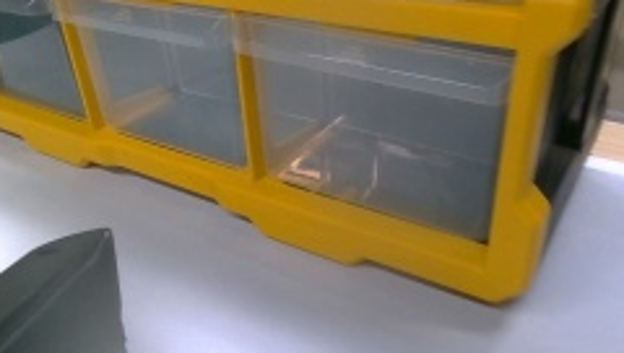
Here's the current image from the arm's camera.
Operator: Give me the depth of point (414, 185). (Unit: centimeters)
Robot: 23.1
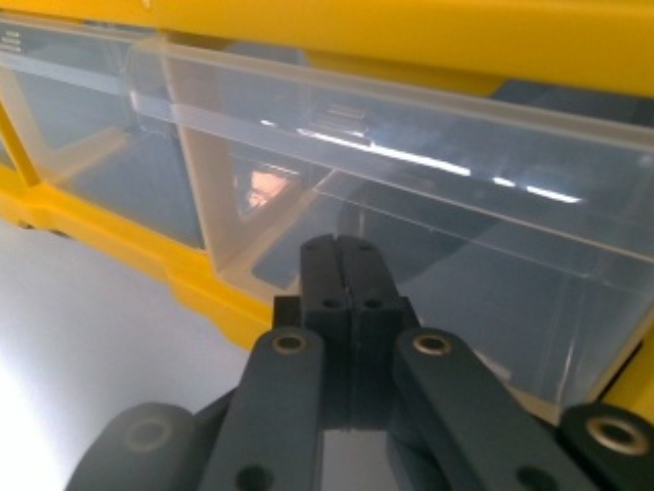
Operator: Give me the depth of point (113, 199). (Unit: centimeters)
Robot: 17.9
